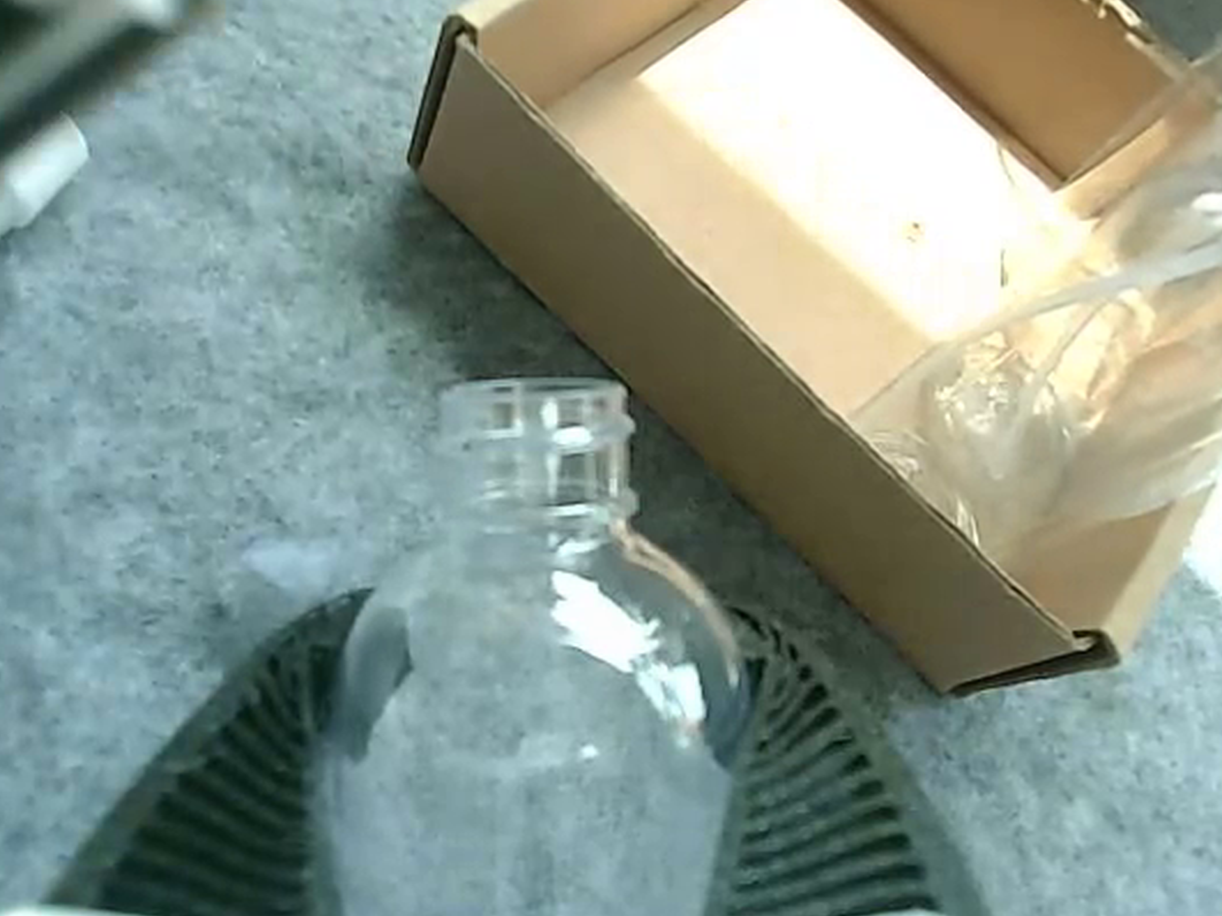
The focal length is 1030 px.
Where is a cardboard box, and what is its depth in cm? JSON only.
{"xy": [723, 125], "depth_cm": 24.7}
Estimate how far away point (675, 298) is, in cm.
17.6
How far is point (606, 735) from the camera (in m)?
0.103
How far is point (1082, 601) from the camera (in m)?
0.176
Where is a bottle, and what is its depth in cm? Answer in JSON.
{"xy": [535, 728], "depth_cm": 10.2}
